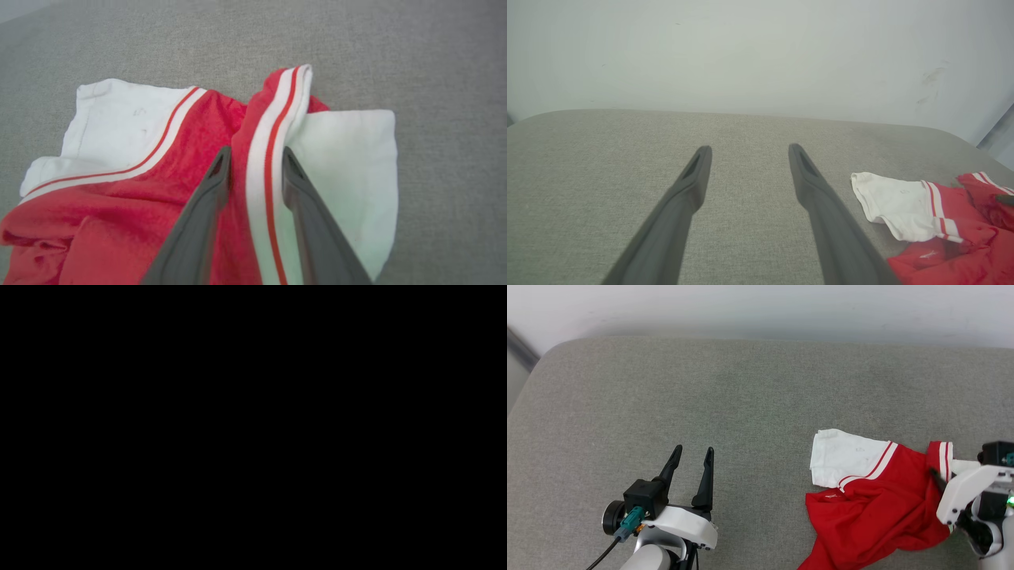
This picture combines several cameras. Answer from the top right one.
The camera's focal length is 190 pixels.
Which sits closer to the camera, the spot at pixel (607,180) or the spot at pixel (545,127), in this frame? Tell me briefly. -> Should be the spot at pixel (607,180).
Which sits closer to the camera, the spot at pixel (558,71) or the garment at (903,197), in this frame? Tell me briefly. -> Should be the garment at (903,197).
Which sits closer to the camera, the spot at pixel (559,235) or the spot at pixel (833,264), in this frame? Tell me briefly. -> Should be the spot at pixel (833,264).
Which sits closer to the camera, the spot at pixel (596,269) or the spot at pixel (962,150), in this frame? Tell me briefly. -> Should be the spot at pixel (596,269).
